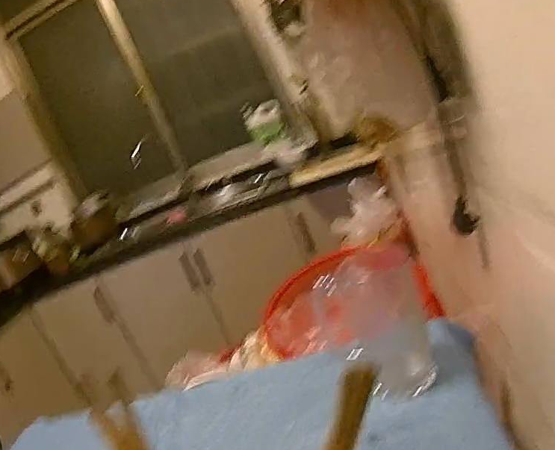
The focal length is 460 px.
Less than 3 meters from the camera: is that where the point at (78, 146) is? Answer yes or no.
Yes

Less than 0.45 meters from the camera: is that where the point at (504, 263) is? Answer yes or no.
No

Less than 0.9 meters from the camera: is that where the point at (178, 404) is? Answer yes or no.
Yes

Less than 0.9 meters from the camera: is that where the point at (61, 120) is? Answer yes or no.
No

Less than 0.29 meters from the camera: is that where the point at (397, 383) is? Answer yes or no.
No

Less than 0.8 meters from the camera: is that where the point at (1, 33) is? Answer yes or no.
No

